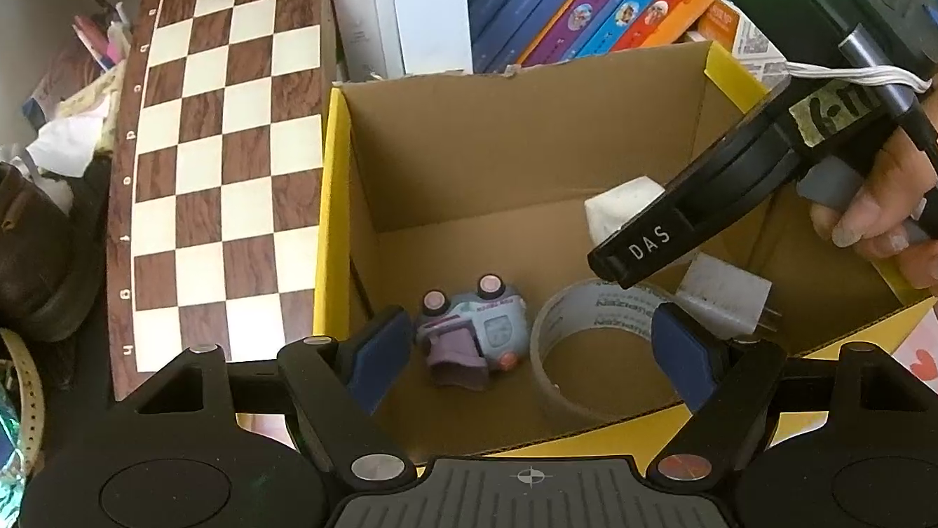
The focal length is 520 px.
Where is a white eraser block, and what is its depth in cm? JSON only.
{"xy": [608, 211], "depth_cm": 27.4}
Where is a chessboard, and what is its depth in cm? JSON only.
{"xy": [214, 201], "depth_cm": 24.4}
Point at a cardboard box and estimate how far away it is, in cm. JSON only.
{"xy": [456, 179], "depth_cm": 33.3}
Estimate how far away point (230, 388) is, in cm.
7.6
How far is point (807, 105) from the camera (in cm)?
12.6
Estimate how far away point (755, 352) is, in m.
0.09
